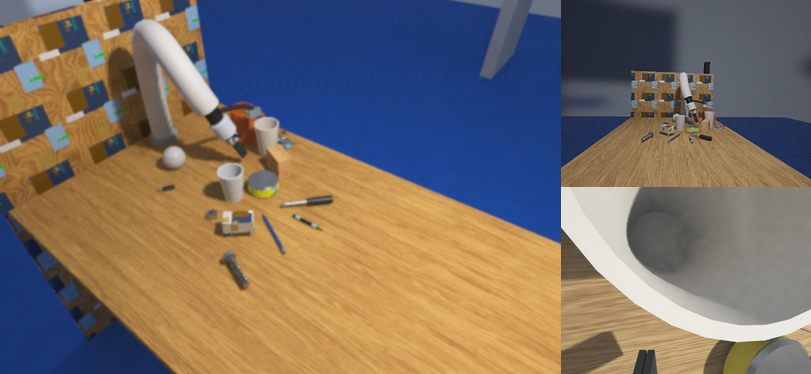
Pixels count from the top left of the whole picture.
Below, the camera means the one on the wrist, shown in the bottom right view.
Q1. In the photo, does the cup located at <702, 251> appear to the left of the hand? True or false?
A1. False.

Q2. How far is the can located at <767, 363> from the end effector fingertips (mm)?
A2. 101 mm.

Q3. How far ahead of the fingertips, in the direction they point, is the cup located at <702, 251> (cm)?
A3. 3.4 cm.

